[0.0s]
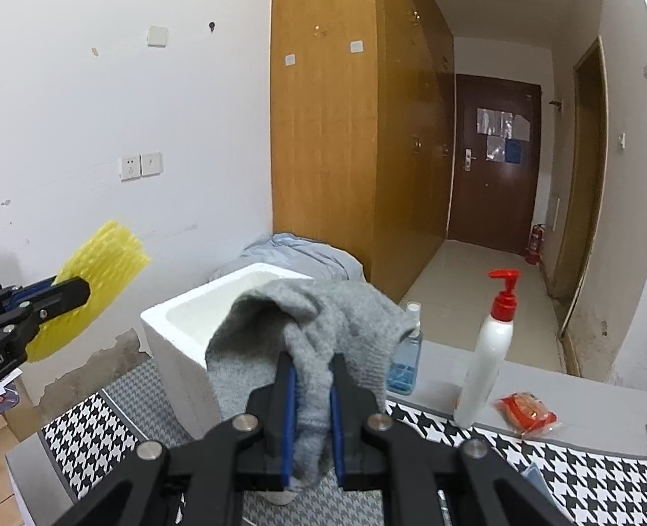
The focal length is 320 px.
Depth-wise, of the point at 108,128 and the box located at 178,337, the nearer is the box located at 178,337.
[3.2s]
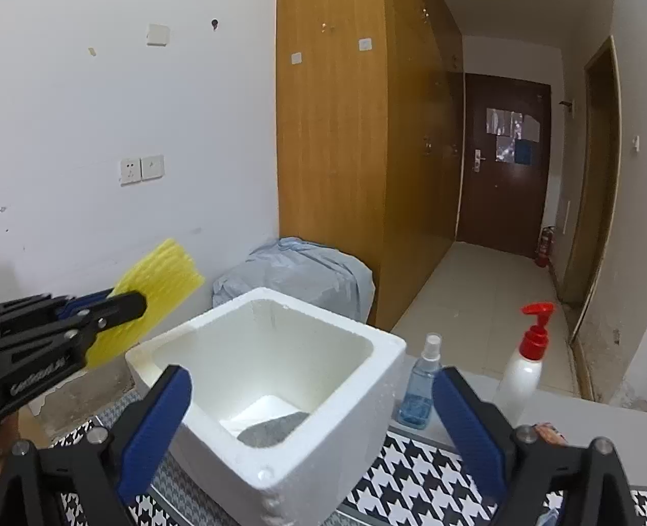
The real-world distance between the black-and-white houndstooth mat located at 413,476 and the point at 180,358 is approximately 274 mm.
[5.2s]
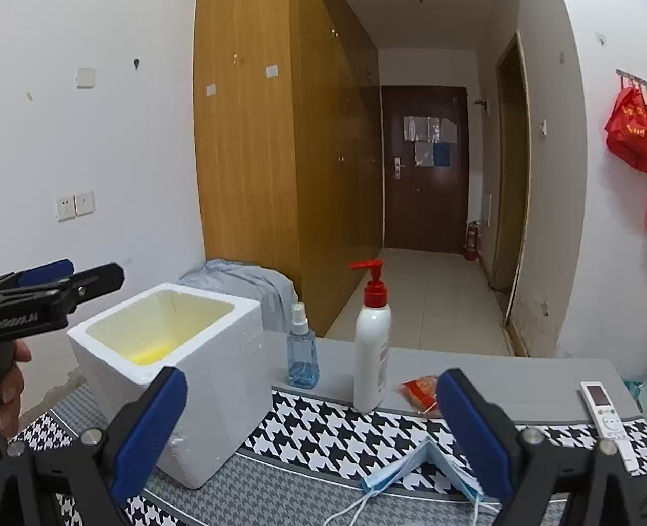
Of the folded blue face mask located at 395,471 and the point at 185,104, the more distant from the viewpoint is the point at 185,104.
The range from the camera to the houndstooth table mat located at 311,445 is 330 mm.
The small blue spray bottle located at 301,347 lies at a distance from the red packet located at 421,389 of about 176 mm.
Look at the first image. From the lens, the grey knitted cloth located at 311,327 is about 116 mm away.
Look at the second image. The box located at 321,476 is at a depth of 176 mm.
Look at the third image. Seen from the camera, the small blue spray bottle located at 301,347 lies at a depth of 420 mm.
